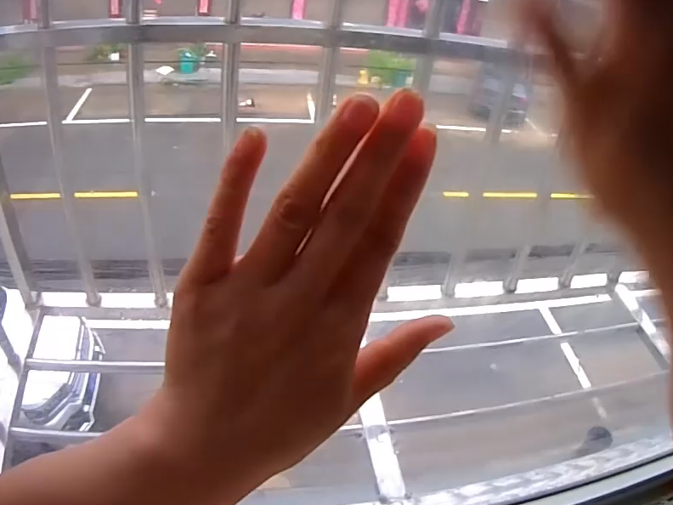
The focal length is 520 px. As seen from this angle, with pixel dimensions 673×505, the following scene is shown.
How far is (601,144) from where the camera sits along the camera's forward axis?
15.2 cm

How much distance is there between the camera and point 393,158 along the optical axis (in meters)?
0.183

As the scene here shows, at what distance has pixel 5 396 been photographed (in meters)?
0.633

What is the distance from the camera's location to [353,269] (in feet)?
0.626
